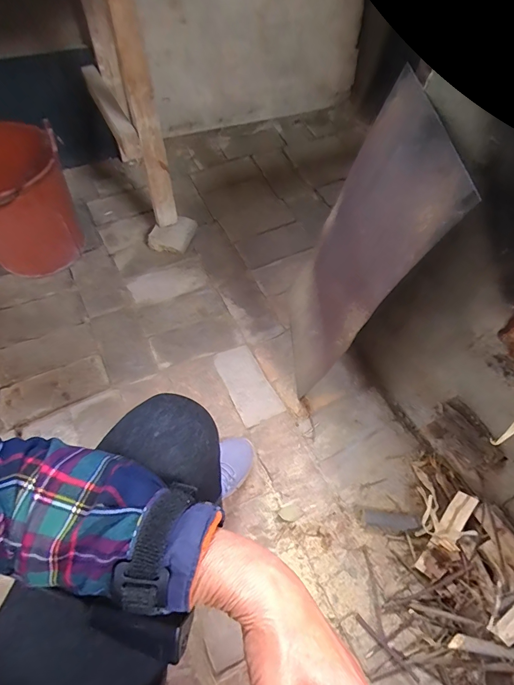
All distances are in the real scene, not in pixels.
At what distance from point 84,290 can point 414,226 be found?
0.87 metres

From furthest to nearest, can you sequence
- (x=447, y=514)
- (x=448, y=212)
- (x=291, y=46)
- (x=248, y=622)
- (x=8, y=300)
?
(x=291, y=46) > (x=8, y=300) > (x=447, y=514) > (x=448, y=212) > (x=248, y=622)

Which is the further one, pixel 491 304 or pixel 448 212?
pixel 491 304

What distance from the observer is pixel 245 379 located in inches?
36.19

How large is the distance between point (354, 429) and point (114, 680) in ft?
2.18

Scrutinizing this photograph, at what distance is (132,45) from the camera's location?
0.79 metres

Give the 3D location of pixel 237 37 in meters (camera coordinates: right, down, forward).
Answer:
(-0.066, -1.009, 1.214)

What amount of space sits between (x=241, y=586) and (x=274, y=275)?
953 millimetres

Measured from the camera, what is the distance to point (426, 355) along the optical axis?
757mm

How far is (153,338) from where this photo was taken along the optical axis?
0.98m

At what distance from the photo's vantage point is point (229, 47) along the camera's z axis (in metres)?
1.23

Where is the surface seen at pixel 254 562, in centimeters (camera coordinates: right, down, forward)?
(-0.1, 14.3, 23.8)

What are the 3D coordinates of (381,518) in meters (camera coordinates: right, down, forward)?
(0.259, 0.365, 0.763)

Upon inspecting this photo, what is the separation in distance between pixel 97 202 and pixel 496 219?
1.15 m

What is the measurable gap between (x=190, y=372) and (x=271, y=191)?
712 millimetres

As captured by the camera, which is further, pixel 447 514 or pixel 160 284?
pixel 160 284

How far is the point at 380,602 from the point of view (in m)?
0.68

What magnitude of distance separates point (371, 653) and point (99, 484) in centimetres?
66.0

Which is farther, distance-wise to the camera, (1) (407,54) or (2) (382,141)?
(1) (407,54)

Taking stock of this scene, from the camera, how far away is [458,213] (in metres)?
0.45

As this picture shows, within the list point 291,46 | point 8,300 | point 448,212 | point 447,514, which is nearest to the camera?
point 448,212

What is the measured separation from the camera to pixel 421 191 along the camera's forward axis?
521 mm

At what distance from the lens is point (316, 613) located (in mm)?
228
